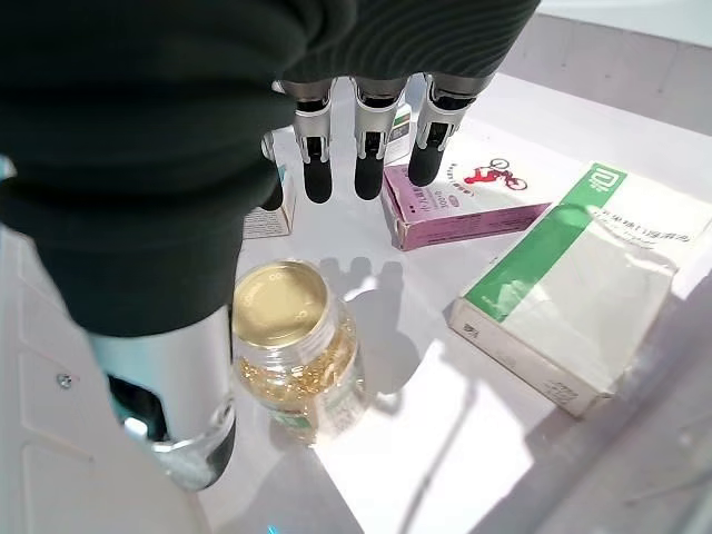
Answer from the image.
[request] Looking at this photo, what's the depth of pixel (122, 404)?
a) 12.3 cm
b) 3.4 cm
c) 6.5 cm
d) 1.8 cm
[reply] c
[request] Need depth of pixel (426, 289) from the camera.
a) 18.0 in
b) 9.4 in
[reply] b
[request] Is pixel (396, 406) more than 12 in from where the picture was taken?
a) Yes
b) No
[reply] b
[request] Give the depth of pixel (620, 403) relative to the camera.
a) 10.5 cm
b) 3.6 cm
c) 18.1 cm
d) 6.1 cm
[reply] c
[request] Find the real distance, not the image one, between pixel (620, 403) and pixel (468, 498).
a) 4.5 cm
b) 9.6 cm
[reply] b
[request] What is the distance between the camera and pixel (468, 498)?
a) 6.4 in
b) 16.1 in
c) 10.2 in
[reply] a
